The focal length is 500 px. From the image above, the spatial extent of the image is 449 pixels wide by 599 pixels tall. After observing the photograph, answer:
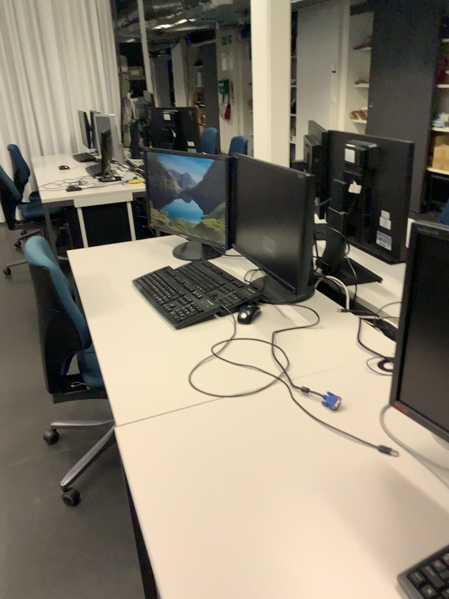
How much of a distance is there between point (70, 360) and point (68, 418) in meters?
0.49

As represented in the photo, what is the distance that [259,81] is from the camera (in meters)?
3.40

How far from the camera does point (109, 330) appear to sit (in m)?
1.55

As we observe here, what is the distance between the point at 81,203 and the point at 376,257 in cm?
230

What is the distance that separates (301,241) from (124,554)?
1.19 m

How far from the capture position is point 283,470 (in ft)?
3.20

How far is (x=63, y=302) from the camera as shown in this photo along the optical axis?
167cm

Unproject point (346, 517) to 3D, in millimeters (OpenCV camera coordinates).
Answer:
(213, 390, 862)

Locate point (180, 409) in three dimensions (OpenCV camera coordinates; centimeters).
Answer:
(-10, 27, 117)

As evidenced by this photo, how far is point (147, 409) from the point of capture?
1.17 m

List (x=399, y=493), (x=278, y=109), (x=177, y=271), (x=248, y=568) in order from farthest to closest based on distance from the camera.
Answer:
1. (x=278, y=109)
2. (x=177, y=271)
3. (x=399, y=493)
4. (x=248, y=568)

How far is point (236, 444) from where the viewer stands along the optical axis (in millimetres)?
1050

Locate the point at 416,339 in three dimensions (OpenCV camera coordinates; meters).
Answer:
(0.34, 0.08, 0.87)

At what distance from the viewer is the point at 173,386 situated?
1252mm

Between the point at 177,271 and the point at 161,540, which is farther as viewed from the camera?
the point at 177,271

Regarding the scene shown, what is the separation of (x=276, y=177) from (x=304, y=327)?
474 millimetres

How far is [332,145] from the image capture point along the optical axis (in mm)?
1856

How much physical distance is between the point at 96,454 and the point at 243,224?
111 centimetres

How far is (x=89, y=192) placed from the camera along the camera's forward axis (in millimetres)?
3576

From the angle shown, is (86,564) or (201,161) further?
(201,161)

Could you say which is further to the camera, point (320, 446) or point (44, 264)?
point (44, 264)

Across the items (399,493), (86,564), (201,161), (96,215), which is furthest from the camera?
(96,215)

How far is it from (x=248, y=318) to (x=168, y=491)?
28.5 inches
